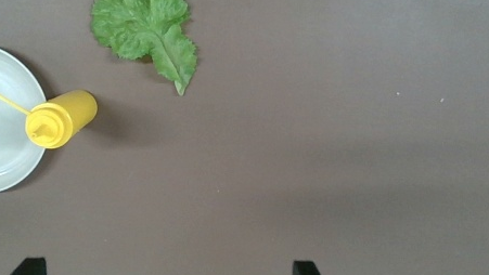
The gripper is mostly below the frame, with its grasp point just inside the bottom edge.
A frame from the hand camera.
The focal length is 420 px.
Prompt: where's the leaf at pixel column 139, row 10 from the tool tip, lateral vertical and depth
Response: 2.5 inches left, 6.0 inches up, 15.4 inches forward

